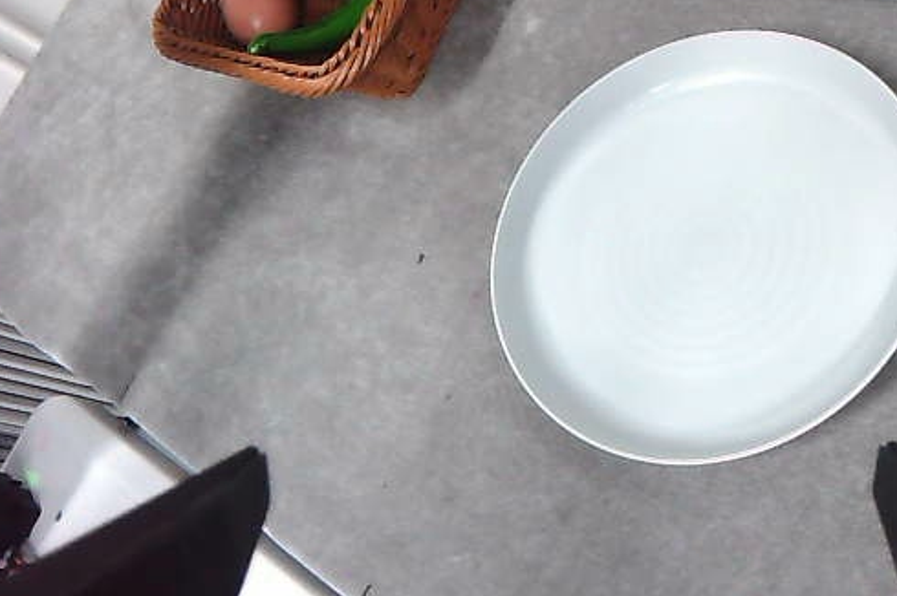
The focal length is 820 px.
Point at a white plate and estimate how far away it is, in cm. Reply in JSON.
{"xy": [713, 253], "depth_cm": 34.0}
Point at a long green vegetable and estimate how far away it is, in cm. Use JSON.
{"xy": [334, 24], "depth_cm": 45.2}
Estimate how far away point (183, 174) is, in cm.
54.1
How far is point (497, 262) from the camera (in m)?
0.37
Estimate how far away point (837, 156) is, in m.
0.33
